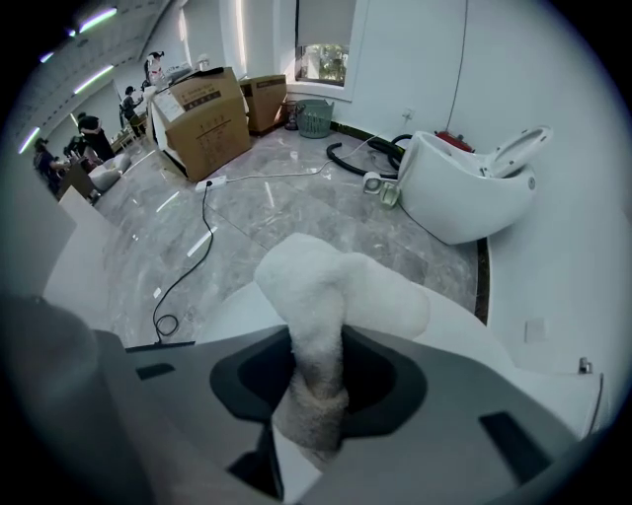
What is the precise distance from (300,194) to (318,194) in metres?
0.10

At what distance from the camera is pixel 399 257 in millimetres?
678

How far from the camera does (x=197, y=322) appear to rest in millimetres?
481

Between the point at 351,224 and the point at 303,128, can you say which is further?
the point at 303,128

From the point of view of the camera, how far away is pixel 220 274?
0.58m

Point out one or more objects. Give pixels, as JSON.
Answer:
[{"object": "lid", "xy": [247, 310]}, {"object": "white cloth", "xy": [331, 295]}]

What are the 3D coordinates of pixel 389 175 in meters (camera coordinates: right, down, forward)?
(0.495, -0.569, 0.926)

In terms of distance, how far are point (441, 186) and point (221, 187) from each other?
123.2cm

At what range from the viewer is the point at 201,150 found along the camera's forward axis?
2.312ft

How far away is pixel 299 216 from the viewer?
0.74 metres

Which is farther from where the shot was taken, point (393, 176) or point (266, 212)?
point (393, 176)

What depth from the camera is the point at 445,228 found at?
2.138ft

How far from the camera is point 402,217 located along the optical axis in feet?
2.62

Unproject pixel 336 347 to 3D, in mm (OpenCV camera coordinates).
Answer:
(10, 59, 86)

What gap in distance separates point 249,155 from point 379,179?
100.6cm

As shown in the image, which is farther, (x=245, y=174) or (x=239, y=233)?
(x=245, y=174)

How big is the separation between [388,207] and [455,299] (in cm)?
62.6

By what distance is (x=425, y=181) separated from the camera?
578 millimetres
